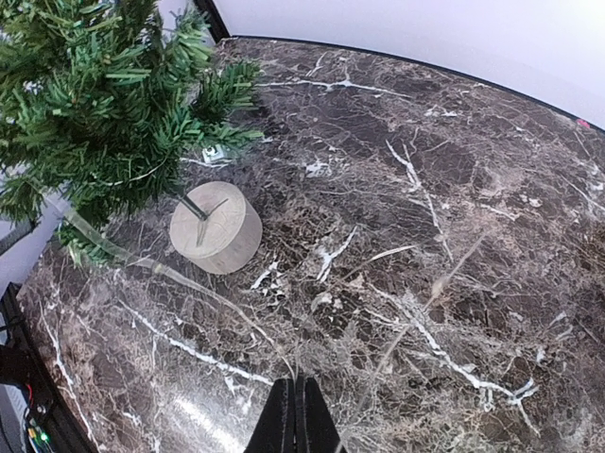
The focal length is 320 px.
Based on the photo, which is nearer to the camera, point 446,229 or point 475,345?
point 475,345

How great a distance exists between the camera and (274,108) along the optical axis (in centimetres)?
46.0

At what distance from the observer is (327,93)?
0.446m

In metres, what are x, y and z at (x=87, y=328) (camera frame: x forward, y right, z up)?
(0.375, -0.289, -0.142)

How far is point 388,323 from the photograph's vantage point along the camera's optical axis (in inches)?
11.24

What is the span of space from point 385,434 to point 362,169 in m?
0.284

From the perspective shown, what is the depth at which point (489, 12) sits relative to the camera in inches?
12.23

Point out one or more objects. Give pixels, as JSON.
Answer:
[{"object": "thin pale strand", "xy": [210, 292]}]

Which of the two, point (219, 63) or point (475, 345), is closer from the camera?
point (475, 345)

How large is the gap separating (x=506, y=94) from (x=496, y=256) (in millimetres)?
249

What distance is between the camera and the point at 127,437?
11.47 inches

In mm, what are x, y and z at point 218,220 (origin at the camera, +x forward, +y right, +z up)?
(325, -77, 7)

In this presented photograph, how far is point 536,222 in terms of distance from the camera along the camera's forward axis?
0.921ft

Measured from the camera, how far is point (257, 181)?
0.403m

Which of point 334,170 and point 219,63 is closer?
point 334,170

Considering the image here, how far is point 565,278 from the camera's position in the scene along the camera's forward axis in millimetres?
246

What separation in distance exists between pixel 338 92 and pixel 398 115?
0.325ft

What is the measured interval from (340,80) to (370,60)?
2.60 inches
